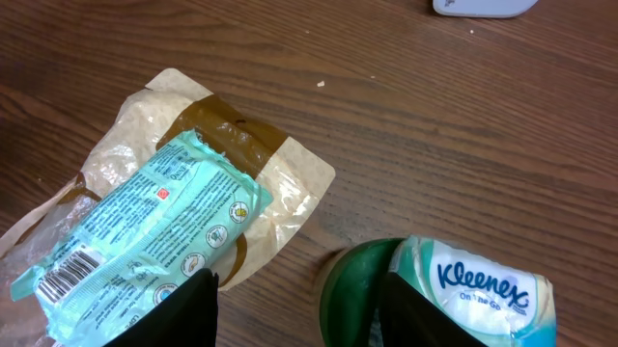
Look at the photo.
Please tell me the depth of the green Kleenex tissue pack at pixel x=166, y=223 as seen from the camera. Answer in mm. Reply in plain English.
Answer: The depth is 174 millimetres.
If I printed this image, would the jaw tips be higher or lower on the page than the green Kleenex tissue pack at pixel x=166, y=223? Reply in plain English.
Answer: In the image, the jaw tips appear lower than the green Kleenex tissue pack at pixel x=166, y=223.
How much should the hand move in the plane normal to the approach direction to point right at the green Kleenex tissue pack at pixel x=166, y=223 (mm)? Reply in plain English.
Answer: Move 78 millimetres to the left and 27 millimetres down.
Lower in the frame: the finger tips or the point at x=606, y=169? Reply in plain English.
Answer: In the frame, the finger tips appear lower than the point at x=606, y=169.
